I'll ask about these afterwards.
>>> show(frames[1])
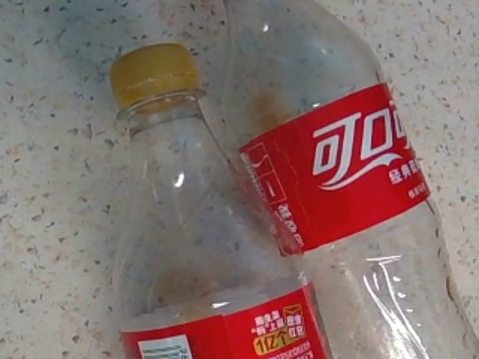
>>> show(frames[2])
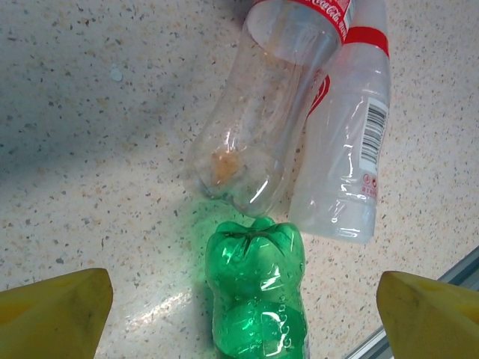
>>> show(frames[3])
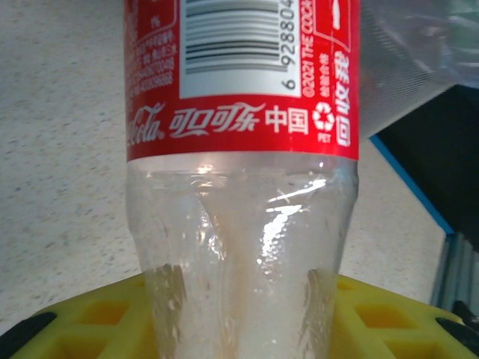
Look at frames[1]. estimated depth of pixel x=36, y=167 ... 22.4 centimeters
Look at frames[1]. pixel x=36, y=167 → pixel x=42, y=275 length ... 4.2 centimeters
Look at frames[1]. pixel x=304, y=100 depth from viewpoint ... 21.1 centimeters
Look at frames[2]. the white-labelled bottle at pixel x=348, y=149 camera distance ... 17.8 centimeters
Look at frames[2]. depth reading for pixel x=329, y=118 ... 18.5 centimeters
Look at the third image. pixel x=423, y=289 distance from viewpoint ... 45.6 centimeters
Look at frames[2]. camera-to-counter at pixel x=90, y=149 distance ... 17.4 centimeters
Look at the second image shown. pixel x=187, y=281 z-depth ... 20.0 centimeters
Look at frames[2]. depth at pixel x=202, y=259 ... 20.4 centimeters
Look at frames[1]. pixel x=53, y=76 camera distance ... 23.2 centimeters
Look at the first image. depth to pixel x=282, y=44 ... 22.1 centimeters
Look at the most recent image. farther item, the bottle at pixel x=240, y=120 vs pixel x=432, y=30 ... pixel x=432, y=30
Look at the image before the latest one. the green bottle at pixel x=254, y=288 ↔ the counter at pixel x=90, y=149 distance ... 12.6 centimeters
